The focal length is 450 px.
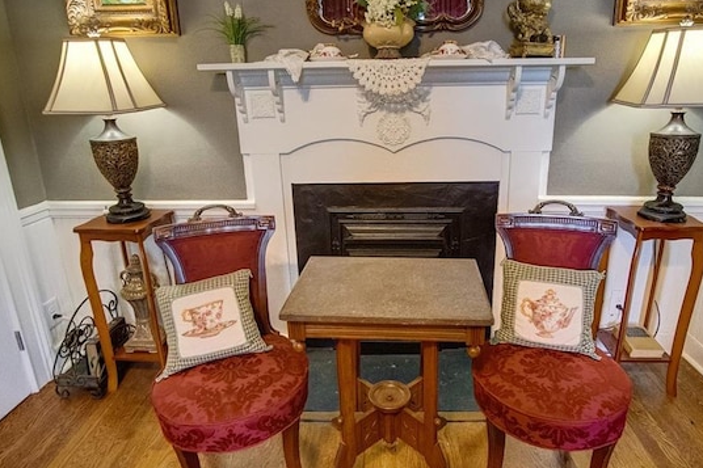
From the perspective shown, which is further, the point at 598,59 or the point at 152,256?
the point at 152,256

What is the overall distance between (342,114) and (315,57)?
0.93ft

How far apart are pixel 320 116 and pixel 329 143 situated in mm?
134

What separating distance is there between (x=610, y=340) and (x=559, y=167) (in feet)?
2.87

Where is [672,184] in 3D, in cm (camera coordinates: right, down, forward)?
(135, -21, 183)

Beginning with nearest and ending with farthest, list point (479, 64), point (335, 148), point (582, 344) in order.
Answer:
point (582, 344) < point (479, 64) < point (335, 148)

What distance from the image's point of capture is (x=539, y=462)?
1.71 m

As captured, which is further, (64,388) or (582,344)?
(64,388)

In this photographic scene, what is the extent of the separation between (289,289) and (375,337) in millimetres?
1149

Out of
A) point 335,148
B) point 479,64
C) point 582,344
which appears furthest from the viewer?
point 335,148

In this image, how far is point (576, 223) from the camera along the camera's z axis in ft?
5.29

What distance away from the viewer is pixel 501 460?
1445mm

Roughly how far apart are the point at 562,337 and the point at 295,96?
1.50 meters

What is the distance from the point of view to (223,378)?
1459 mm

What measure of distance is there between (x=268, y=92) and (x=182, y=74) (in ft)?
1.36

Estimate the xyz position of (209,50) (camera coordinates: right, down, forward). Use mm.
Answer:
(-651, -844, 2091)

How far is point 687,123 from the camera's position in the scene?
2002 millimetres

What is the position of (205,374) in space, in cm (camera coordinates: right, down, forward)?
(-47, 45, 148)

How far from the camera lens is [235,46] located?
1961 millimetres

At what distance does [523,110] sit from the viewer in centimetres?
201

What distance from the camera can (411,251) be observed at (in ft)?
7.44

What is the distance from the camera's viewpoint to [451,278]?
1.56m
